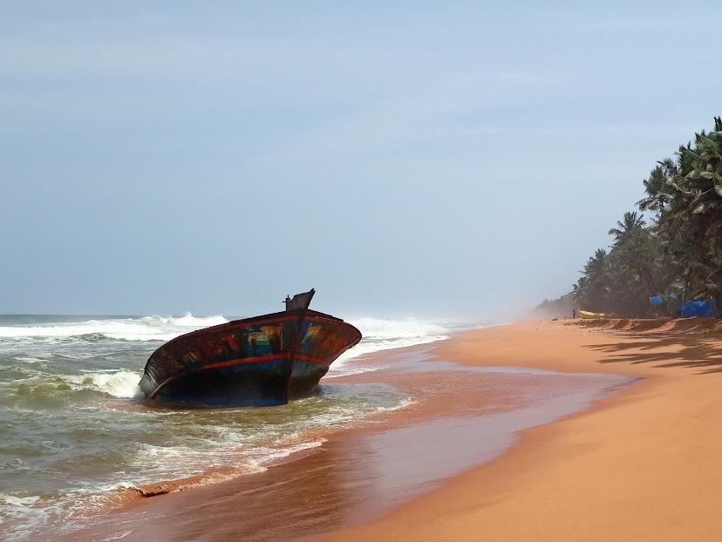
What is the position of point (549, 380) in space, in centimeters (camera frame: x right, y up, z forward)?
(501, -290, 2113)

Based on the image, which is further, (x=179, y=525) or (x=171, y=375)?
(x=171, y=375)

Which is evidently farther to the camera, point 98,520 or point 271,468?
point 271,468

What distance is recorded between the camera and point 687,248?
45105 mm

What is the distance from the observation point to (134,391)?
22.2 m

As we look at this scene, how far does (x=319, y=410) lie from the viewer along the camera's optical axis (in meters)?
17.1

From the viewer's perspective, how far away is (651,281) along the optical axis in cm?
6920

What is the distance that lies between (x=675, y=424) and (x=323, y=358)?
38.0 feet

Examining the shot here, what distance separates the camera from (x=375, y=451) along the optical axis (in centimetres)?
1127

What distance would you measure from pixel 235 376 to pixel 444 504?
12.3 m

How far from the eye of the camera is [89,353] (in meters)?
36.2

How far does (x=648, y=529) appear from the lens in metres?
5.48

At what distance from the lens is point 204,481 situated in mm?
9972

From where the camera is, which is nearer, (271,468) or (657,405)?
(271,468)

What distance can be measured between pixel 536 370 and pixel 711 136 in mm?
19515

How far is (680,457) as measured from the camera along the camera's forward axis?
7.90 m

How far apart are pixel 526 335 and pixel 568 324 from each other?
16613mm

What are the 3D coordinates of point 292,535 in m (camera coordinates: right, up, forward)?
(-0.55, -2.24, 7.11)

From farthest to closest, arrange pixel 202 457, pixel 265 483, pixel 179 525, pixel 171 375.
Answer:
pixel 171 375, pixel 202 457, pixel 265 483, pixel 179 525

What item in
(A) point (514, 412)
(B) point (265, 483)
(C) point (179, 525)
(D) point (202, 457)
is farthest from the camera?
(A) point (514, 412)

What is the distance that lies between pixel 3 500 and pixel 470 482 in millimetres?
4861

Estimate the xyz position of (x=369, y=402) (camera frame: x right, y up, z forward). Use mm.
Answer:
(235, -2881, 18111)

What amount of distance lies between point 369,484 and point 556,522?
125 inches
